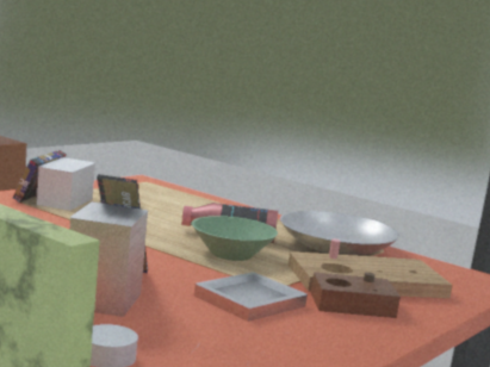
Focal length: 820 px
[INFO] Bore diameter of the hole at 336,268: 42 millimeters
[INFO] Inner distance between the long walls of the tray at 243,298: 73 millimeters
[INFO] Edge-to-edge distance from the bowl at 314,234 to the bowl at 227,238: 37 millimeters
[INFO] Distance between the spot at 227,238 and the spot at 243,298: 136 millimeters
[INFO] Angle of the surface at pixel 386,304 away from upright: 0 deg
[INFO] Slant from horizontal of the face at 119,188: 53 deg
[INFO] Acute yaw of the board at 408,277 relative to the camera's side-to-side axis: 11 deg
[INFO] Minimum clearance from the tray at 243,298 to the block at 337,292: 13 millimeters
